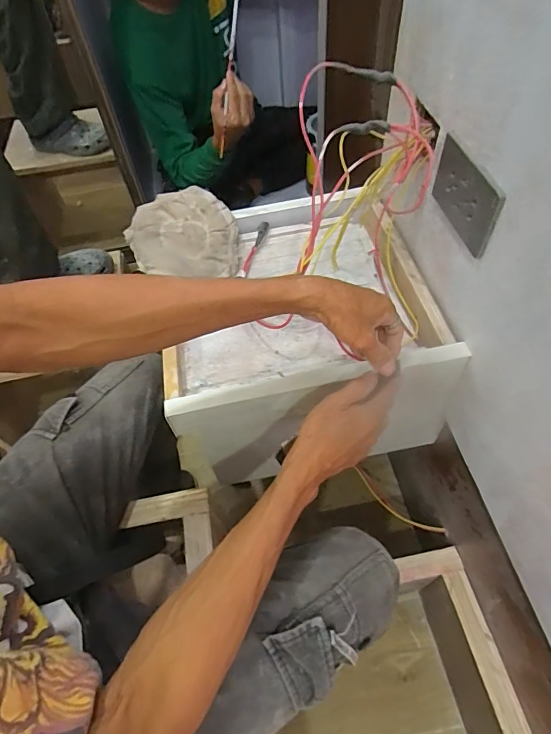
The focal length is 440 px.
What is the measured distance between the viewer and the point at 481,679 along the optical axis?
0.63 metres

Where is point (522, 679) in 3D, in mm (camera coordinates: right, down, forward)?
(314, 397, 555)

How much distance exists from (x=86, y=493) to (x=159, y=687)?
0.895ft

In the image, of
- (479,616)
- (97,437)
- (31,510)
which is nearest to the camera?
(31,510)

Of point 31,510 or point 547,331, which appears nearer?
point 547,331

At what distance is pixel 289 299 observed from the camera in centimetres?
39.9

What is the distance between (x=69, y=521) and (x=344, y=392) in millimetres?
336

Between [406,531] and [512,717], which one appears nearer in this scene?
[512,717]

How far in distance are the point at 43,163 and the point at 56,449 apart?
105.9cm

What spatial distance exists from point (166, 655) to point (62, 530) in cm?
21.8

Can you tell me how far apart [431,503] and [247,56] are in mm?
1498

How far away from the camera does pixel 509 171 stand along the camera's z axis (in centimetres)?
39.3

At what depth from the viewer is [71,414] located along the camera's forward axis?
0.56 meters

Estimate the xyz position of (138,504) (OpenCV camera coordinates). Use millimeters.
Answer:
(-184, 184, 587)

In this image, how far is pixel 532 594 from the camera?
1.530 ft

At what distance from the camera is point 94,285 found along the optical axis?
0.35 meters

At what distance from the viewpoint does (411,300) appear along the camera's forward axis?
60.1cm

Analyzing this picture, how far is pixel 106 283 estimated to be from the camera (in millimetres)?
355

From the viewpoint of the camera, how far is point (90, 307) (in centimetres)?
34.4

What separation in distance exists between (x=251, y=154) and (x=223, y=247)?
0.98 metres

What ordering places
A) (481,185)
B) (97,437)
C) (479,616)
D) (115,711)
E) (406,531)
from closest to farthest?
(115,711)
(481,185)
(97,437)
(479,616)
(406,531)

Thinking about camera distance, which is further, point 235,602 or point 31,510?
point 31,510

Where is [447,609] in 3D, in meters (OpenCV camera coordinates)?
(0.270, 0.382, 0.690)
